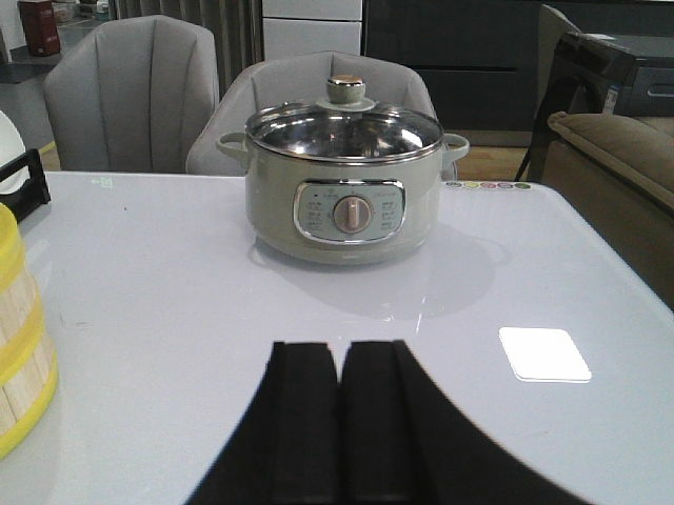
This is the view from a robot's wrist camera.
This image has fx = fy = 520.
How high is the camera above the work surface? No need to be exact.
13 in
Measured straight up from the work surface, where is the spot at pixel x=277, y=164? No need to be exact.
5 in
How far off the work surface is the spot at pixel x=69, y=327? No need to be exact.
0 in
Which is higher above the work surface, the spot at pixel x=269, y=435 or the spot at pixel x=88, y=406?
the spot at pixel x=269, y=435
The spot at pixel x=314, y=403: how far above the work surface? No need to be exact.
10 in
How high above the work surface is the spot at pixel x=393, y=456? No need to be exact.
10 in
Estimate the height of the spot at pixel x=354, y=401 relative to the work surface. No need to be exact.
10 in
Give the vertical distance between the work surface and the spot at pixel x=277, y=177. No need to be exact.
4 in
